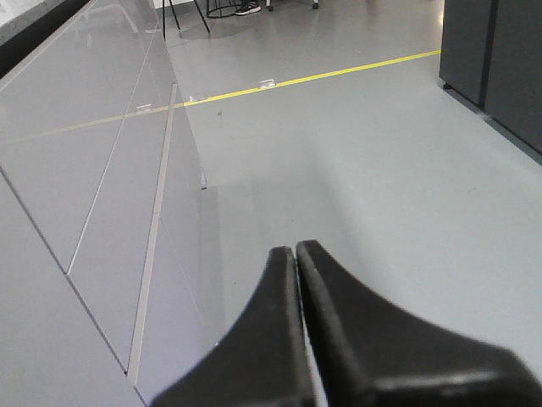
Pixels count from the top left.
pixel [123, 65] range from camera: 837 mm
closer to viewer pixel [360, 258] vs pixel [257, 337]: pixel [257, 337]
Euclidean pixel [303, 372]–pixel [236, 288]: 1263 mm
